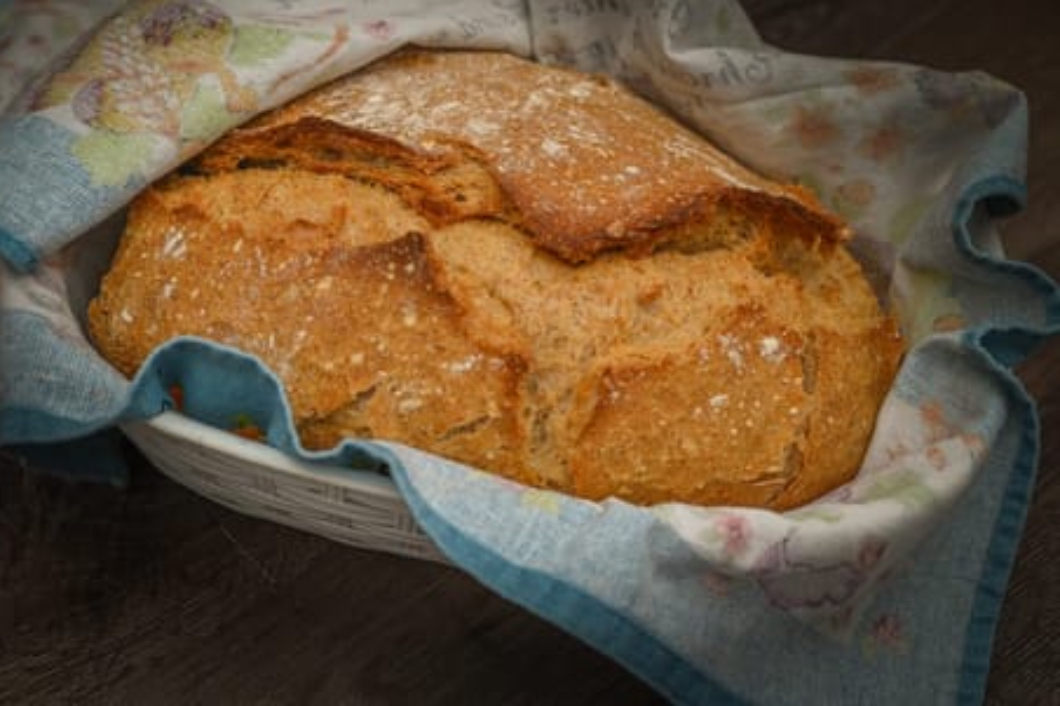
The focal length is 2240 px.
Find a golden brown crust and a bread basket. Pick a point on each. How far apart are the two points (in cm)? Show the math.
Golden brown crust: at (519, 282), depth ≈ 70.5 cm
Bread basket: at (282, 486), depth ≈ 67.9 cm
Difference across the image ≈ 9.6 cm
Depth difference = 70.5 - 67.9 = 2.6 cm
Straight-line distance = sqrt(difference across the image^2 + depth difference^2) = sqrt(9.6^2 + 2.6^2) = 9.9 cm
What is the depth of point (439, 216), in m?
0.720
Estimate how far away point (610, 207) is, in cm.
71.0
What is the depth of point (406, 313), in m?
0.695
